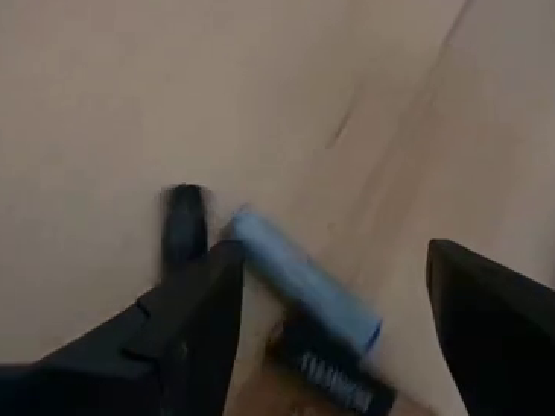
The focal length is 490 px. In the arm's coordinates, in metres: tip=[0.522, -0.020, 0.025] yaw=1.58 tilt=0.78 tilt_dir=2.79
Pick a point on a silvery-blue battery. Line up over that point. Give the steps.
Silvery-blue battery: pixel (280, 261)
Where the gripper would land: (322, 266)
Gap right in the picture: about -0.010 m
Gap up in the picture: about 0.001 m
Picture right, in the arm's axes = (cos(yaw), sin(yaw)) = (cos(1.58), sin(1.58)) = (-0.009, 1.000)
Picture up, in the arm's axes = (-sin(yaw), cos(yaw)) = (-1.000, -0.009)
Move = gap right * picture right + gap up * picture up = -0.010 * (-0.009, 1.000) + 0.001 * (-1.000, -0.009) = (-0.001, -0.010) m
Goal = tip + move = (0.522, -0.020) + (-0.001, -0.010) = (0.521, -0.030) m
Length of the move = sqrt((-0.001)^2 + (-0.010)^2) = 0.010 m
Lined up already (within 0.02 m)? 0.010 < 0.02, so yes
